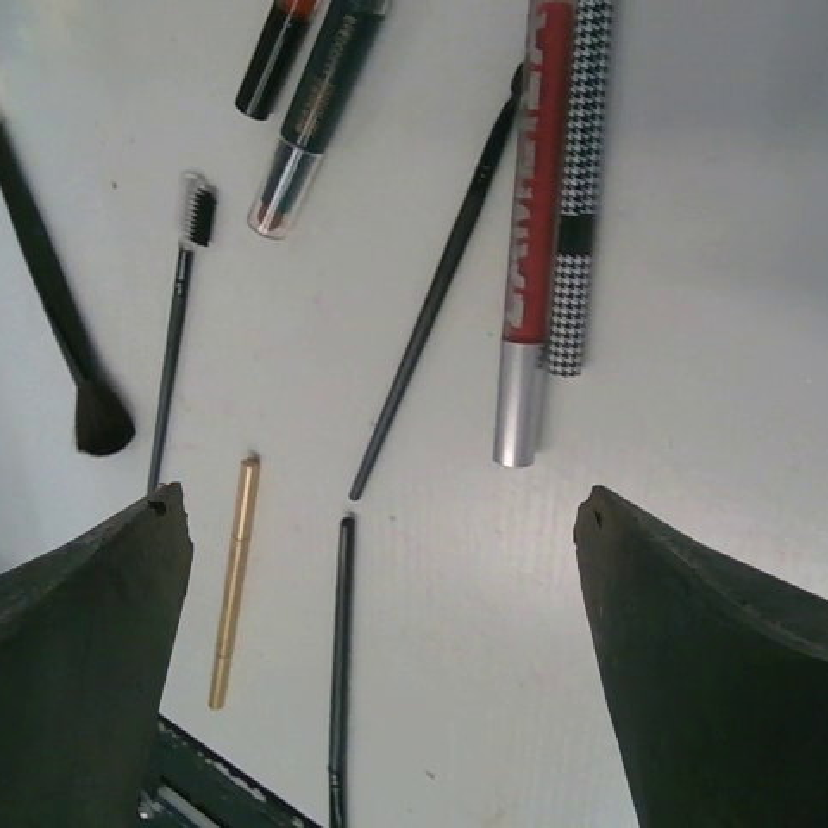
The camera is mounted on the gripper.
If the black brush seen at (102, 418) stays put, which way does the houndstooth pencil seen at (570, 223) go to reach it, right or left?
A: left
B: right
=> A: left
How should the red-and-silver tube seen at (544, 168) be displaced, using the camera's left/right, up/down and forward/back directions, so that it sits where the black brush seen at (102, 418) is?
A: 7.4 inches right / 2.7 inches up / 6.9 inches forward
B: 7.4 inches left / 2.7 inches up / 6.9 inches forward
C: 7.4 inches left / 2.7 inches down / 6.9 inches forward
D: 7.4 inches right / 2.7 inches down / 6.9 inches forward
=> C: 7.4 inches left / 2.7 inches down / 6.9 inches forward
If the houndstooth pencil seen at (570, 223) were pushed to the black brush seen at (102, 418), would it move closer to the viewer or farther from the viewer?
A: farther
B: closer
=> A: farther
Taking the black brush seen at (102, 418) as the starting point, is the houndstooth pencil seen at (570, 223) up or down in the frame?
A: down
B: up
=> B: up
